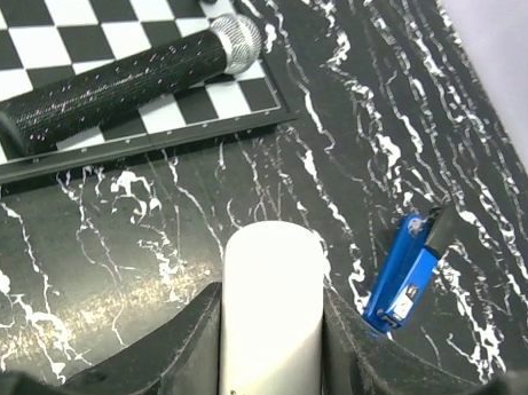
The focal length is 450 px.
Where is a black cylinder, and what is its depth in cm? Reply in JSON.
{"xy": [125, 78], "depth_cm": 34.1}
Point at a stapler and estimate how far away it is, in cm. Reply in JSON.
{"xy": [407, 275], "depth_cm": 44.1}
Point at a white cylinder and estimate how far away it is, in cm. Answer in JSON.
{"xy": [272, 250], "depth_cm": 12.2}
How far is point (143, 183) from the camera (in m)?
0.382
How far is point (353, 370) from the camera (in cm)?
8.1
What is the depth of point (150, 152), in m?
0.394
